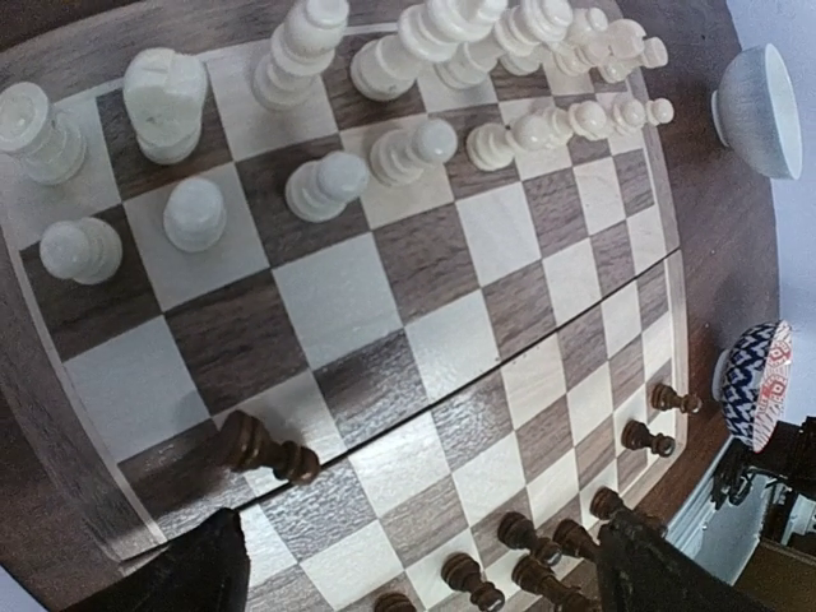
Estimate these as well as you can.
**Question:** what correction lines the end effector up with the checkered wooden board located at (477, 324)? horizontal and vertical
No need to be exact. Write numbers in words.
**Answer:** One inch right and one inch up.

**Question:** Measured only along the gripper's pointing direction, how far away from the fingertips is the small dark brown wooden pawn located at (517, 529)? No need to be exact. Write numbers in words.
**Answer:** Two inches.

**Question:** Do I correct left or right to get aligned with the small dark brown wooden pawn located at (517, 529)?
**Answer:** Right.

